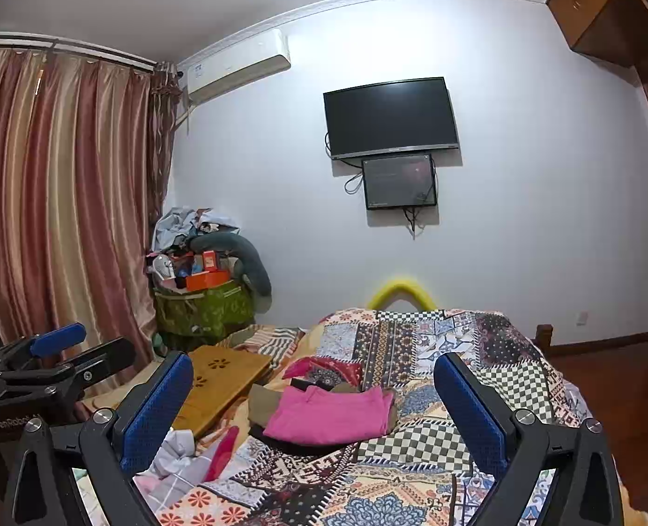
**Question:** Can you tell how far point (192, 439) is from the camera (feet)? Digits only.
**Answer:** 2

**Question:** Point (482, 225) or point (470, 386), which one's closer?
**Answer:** point (470, 386)

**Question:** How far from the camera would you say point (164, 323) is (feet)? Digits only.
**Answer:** 6

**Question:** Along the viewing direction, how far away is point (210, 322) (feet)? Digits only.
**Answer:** 5

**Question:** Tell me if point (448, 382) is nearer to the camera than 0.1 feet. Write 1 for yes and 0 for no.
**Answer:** 0

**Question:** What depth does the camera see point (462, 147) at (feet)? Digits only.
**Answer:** 5

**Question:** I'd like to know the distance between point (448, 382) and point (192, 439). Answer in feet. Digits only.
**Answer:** 2

